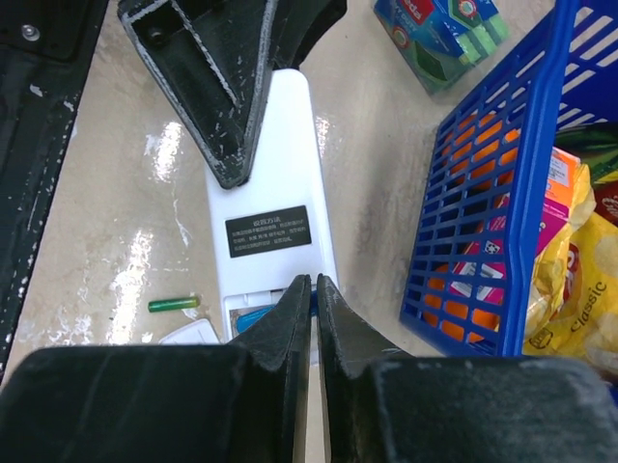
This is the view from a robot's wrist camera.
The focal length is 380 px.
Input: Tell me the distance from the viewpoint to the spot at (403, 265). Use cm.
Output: ~40.4 centimetres
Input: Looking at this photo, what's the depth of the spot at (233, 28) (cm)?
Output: ~16.3 centimetres
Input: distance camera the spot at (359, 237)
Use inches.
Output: ~15.6 inches
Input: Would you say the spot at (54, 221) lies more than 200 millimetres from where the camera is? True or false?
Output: true
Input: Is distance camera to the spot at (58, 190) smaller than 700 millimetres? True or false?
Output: true
